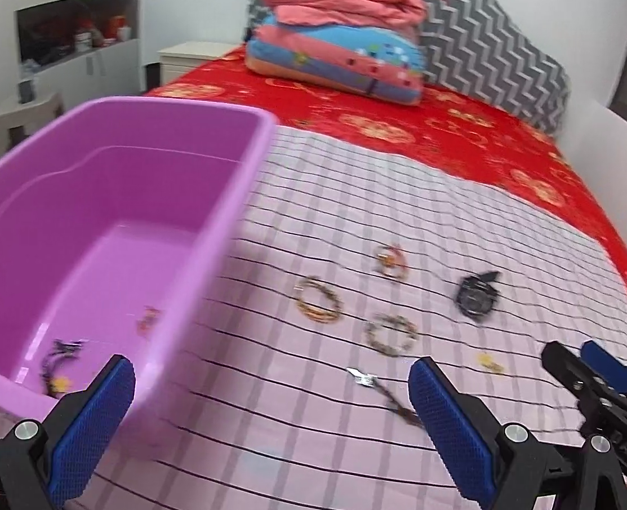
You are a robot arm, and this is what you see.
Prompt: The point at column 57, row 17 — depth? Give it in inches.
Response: 49.6

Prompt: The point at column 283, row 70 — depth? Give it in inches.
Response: 42.8

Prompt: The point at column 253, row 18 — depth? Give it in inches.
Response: 60.6

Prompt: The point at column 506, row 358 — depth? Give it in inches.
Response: 16.3

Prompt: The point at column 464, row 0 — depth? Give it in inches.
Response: 49.8

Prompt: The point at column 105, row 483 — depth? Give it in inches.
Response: 8.3

